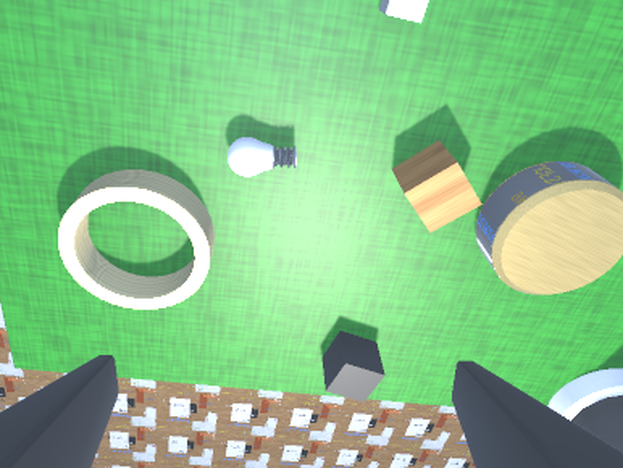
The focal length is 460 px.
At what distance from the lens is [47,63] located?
240 mm

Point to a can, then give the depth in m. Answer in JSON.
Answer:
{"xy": [554, 228], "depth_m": 0.281}

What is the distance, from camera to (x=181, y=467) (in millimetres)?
1973

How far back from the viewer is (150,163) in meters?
0.28

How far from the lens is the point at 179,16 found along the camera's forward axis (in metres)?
0.23

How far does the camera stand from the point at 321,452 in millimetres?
1966

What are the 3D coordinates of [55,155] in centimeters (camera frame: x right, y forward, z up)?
(-15.8, 27.0, 4.9)

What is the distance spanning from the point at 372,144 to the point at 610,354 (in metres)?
0.28

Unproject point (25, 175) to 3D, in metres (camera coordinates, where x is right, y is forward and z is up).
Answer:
(-0.181, 0.276, 0.037)

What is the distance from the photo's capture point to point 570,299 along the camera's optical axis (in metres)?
0.36

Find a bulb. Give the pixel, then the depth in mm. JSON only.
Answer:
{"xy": [259, 157], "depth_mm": 258}

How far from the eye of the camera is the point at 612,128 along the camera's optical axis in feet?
0.94

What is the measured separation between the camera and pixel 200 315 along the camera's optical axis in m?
0.35

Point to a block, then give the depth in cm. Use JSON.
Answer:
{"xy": [436, 186], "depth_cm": 26.2}
